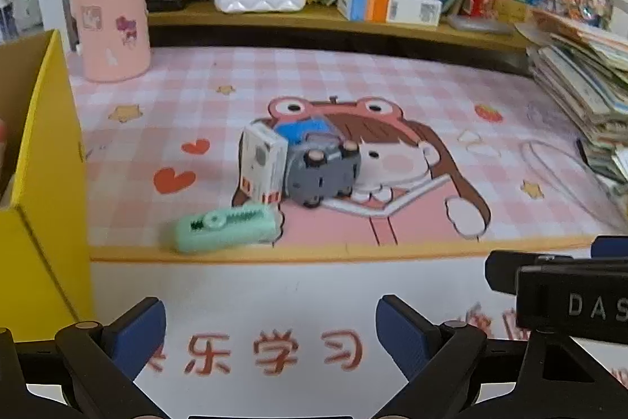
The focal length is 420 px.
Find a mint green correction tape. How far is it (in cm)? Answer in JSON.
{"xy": [226, 230], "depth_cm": 26.9}
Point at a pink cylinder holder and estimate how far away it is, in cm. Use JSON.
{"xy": [110, 9], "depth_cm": 39.6}
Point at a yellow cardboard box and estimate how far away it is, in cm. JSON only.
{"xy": [5, 239], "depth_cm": 13.4}
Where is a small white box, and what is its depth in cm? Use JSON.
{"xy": [263, 164], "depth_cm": 28.4}
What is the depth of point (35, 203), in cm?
15.0
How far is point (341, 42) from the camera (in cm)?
56.6
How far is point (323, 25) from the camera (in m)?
0.535
